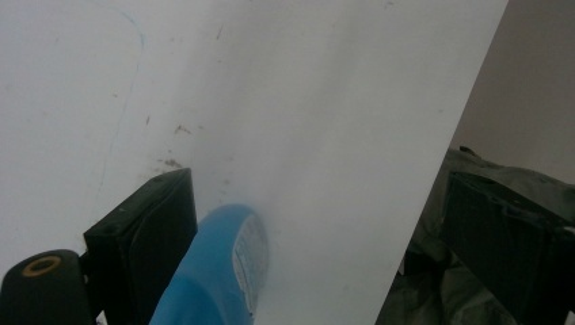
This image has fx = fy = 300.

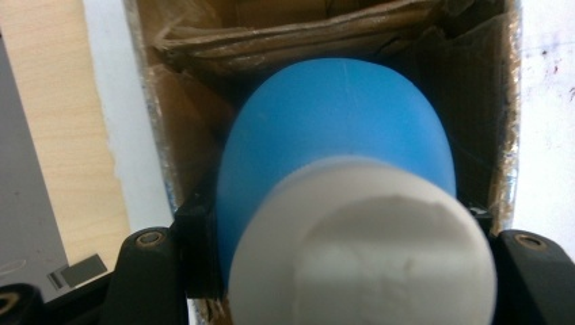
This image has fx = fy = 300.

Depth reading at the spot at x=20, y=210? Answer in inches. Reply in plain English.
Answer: The spot at x=20, y=210 has a depth from the camera of 38.8 inches.
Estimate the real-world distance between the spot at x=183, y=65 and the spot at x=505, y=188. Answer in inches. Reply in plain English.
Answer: The straight-line distance between the spot at x=183, y=65 and the spot at x=505, y=188 is 4.1 inches.
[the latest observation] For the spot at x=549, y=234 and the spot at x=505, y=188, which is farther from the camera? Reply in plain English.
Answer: Of the pair the spot at x=549, y=234 and the spot at x=505, y=188, the one farther out is the spot at x=549, y=234.
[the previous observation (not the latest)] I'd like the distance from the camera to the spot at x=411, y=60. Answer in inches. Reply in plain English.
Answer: The camera is separated from the spot at x=411, y=60 by 10.6 inches.
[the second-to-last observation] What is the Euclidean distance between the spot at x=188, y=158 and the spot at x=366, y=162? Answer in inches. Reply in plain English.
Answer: A string stretched from the spot at x=188, y=158 to the spot at x=366, y=162 would measure 6.7 inches.
